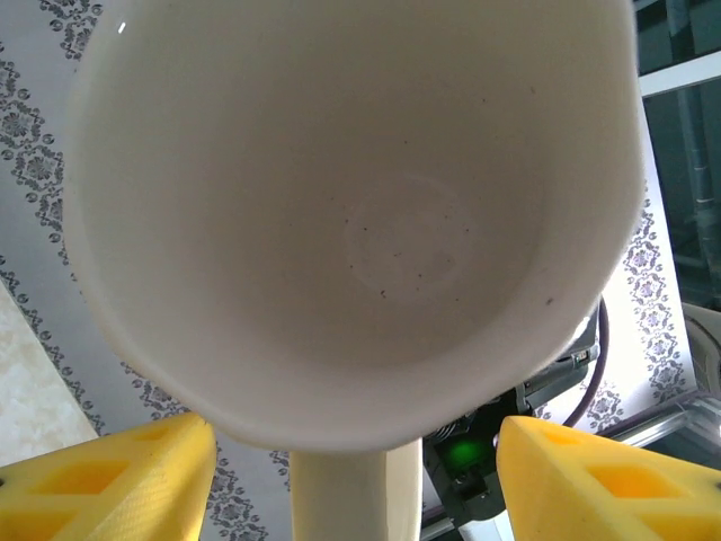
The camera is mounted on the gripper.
Q: How far apart, point to point, are point <683, 105> and the handle at <338, 506>?
A: 2.698 m
Q: Please give distance of point <714, 159> from point <109, 206>.
A: 2.786 m
Q: What's the z-distance of the handle at <338, 506> from the camera?
A: 0.069 m
Q: In this image, is point <109, 206> over 0.04 m away from the camera? Reply YES or NO.
A: YES
Q: distance from camera to point <28, 193>?
A: 0.591 m
Q: Distance of point <714, 159> from the lens?
A: 2.130 m
